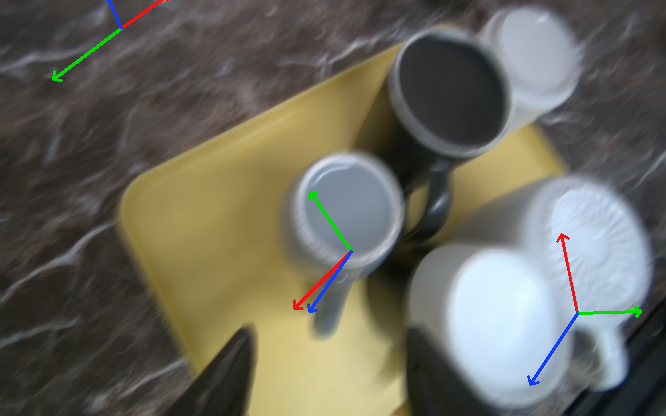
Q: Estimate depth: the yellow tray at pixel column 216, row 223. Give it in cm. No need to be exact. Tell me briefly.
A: About 20 cm.
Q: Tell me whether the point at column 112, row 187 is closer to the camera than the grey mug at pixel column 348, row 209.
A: No
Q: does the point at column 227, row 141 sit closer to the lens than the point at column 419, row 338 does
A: No
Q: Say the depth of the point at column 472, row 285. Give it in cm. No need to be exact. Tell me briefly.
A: Approximately 11 cm.
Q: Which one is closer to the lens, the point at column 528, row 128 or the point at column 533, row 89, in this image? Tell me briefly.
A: Should be the point at column 533, row 89.
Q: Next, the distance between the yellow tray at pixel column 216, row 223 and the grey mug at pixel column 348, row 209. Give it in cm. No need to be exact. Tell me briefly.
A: 14 cm
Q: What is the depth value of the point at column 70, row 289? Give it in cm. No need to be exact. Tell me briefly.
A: Estimated at 18 cm.
